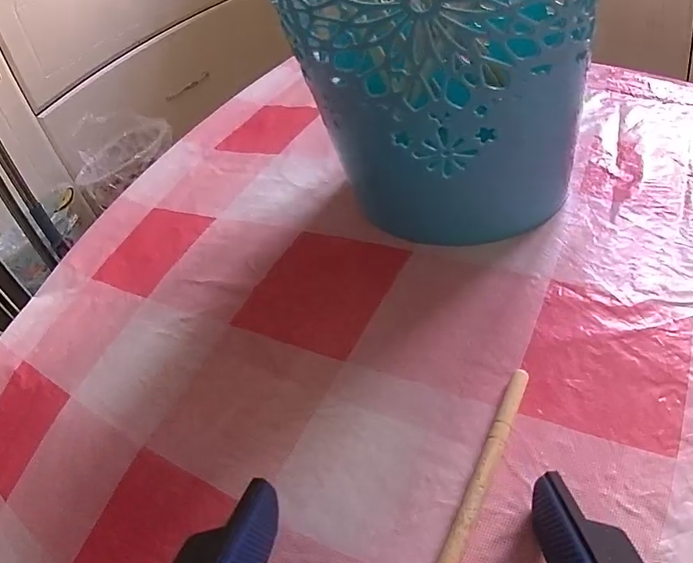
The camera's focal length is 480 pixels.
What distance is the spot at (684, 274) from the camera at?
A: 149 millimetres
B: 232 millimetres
A
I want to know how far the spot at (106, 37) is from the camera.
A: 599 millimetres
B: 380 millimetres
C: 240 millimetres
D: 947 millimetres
D
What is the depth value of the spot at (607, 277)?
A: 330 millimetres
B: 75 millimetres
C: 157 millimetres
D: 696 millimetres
C
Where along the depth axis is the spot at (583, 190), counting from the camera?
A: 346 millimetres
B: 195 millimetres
B
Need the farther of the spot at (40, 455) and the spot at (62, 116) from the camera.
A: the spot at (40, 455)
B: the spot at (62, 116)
B
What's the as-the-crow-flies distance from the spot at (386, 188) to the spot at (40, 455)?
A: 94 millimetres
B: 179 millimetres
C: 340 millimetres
B
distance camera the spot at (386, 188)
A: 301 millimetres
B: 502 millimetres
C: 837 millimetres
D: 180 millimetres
D
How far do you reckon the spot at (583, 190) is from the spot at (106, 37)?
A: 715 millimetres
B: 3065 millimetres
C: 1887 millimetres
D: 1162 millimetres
D
